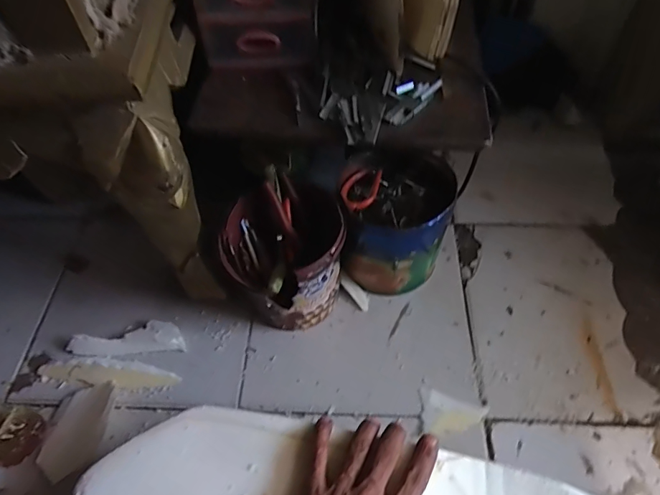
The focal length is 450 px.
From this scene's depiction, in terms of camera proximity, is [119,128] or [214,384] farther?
[214,384]

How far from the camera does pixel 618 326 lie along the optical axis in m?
0.604

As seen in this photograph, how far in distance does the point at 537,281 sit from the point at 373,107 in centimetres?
35.7

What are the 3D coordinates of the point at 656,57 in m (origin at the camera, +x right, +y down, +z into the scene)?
(0.536, -0.312, 0.737)

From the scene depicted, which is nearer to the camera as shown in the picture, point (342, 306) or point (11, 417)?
point (11, 417)

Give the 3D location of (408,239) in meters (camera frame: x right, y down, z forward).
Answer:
(0.094, -0.009, 0.539)

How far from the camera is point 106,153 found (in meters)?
0.388

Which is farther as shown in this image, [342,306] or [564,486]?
[342,306]

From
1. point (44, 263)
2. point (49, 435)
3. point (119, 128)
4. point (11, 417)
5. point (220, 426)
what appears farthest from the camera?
point (44, 263)

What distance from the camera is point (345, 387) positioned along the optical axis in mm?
565

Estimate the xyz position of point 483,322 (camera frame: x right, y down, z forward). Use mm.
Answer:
(209, 102, 612)

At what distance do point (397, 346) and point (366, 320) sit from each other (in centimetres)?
5.6

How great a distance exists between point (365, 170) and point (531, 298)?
29.6cm

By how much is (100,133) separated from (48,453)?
0.378 meters

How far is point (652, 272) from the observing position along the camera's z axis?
65.5cm

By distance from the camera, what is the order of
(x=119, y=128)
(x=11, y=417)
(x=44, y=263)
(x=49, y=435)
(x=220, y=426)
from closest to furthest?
(x=119, y=128), (x=220, y=426), (x=11, y=417), (x=49, y=435), (x=44, y=263)

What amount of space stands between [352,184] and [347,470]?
35.9 cm

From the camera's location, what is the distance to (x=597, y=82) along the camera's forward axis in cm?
79.0

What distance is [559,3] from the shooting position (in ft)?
2.449

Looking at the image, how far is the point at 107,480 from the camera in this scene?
38.3 centimetres

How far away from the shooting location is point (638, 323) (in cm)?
60.7

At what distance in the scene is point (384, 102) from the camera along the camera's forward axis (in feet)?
1.640

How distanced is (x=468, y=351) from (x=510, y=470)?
18.6 cm
